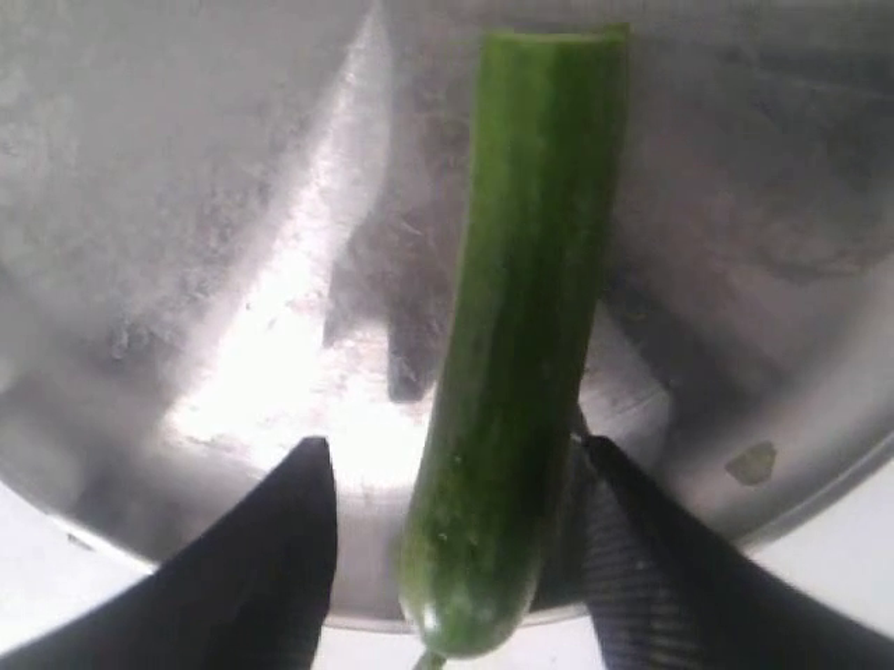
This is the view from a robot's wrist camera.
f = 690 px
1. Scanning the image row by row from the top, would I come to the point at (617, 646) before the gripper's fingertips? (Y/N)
N
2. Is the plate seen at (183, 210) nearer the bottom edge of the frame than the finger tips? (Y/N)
N
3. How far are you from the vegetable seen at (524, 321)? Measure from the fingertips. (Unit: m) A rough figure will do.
0.04 meters
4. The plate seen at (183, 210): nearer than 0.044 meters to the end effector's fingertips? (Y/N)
N
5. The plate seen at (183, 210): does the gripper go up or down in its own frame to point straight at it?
up
